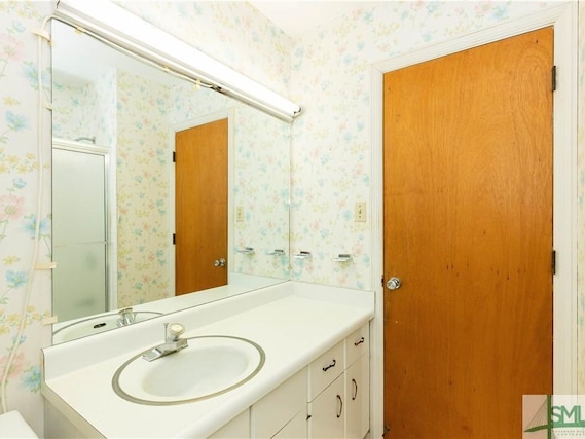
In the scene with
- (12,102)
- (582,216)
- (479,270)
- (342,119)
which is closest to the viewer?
(12,102)

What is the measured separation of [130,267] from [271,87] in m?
1.29

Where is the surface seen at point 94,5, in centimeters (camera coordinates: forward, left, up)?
(99, 65, 70)

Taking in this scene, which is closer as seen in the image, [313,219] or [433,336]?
[433,336]

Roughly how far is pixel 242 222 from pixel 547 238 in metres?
1.42

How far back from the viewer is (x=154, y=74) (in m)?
1.24

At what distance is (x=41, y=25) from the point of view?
0.92 metres

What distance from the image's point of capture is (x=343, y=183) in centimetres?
171

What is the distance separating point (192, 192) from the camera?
1426 millimetres

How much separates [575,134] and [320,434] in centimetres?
155

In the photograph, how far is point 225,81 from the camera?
147cm

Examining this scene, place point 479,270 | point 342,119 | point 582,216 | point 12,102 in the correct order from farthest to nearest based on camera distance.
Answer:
point 342,119 → point 479,270 → point 582,216 → point 12,102

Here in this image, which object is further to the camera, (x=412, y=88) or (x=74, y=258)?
(x=412, y=88)

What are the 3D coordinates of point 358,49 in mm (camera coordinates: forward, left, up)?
(1655, -372, 957)

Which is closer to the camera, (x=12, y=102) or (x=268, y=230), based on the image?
(x=12, y=102)

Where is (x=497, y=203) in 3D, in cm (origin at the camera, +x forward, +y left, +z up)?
(129, -91, 7)

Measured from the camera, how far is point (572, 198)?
3.70 feet

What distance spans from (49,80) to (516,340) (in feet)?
6.56

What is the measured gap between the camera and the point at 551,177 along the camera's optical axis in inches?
46.4

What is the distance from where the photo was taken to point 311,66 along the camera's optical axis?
73.1 inches

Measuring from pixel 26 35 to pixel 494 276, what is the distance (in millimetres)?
1911

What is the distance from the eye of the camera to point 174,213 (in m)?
1.34

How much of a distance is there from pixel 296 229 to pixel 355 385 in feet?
3.05
